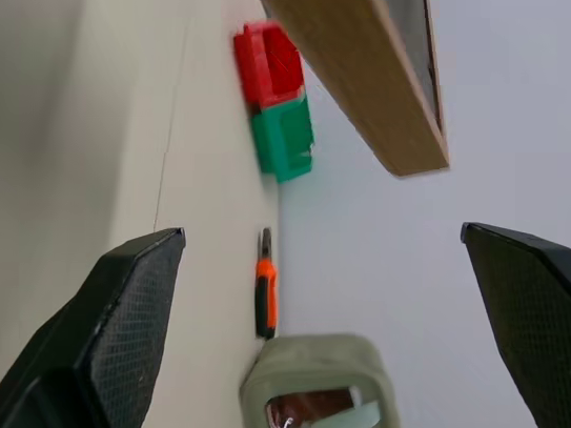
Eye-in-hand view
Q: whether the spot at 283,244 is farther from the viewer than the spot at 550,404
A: yes
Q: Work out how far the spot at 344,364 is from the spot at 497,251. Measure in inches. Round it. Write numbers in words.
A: fifteen inches
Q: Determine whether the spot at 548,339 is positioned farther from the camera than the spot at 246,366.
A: no
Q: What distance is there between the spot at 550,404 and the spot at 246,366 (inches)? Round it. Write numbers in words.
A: seventeen inches
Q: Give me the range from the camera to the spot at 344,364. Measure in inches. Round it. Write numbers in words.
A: eighteen inches
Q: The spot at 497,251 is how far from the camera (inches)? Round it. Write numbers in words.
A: three inches
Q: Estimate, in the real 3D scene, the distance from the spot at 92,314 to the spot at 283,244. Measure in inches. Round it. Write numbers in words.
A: twenty-five inches
